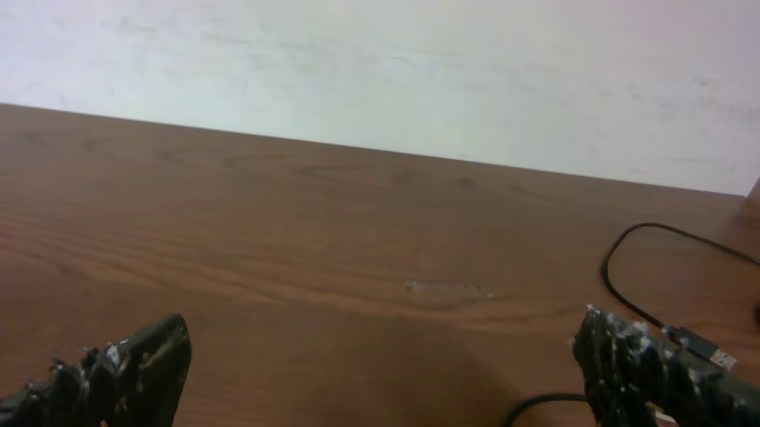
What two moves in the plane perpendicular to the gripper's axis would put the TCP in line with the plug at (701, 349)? Right 27 cm, down 17 cm
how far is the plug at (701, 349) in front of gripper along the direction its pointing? 17 cm
